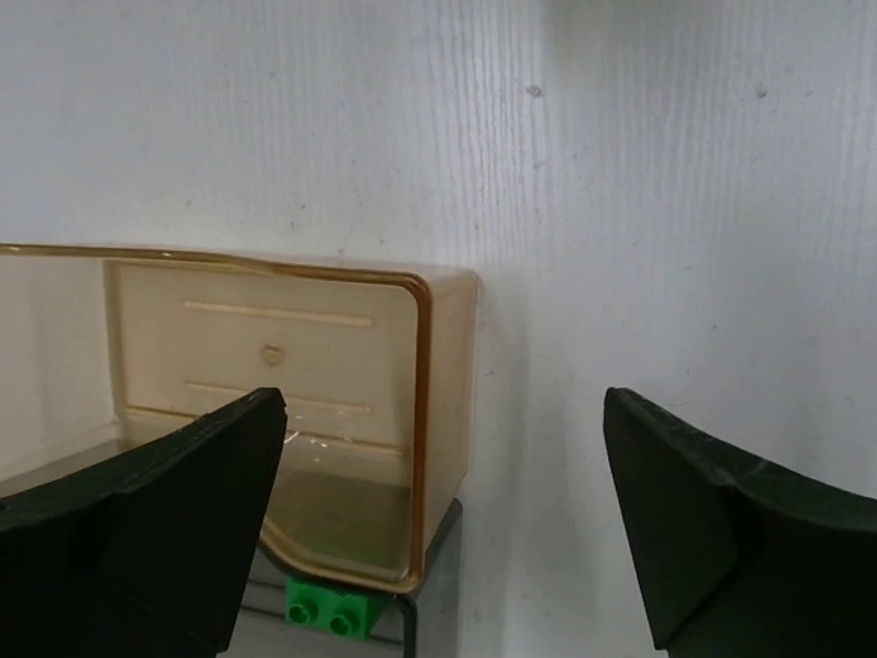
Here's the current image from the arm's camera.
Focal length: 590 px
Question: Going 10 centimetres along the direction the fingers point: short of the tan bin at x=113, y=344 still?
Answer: no

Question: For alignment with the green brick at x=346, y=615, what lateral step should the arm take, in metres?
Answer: It's 0.034 metres left.

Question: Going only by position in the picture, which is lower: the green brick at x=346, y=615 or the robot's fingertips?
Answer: In the picture, the green brick at x=346, y=615 appears lower than the robot's fingertips.

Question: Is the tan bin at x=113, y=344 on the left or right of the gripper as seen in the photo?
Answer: The answer is left.

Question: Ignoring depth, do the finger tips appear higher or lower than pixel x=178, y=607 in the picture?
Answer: In the picture, the finger tips appear higher than pixel x=178, y=607.

